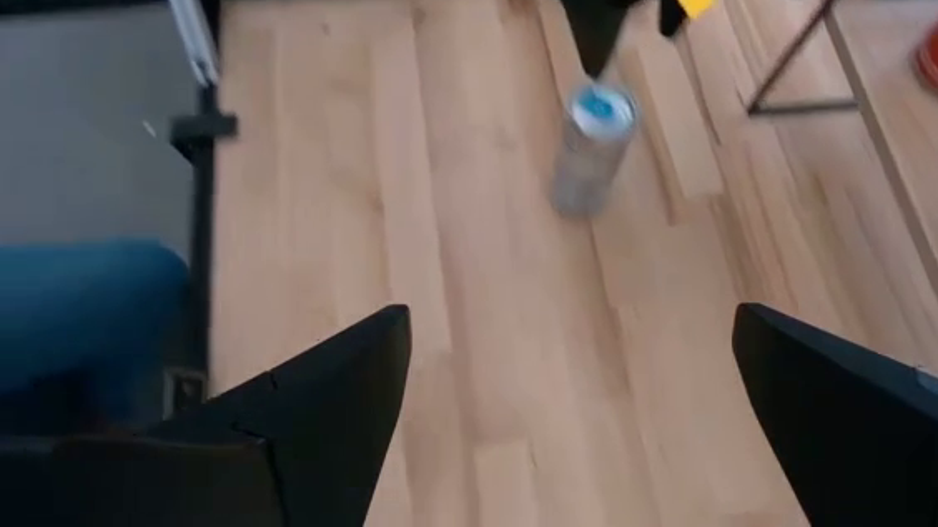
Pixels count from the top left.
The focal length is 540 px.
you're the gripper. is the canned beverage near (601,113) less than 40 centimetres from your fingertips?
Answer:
Yes.
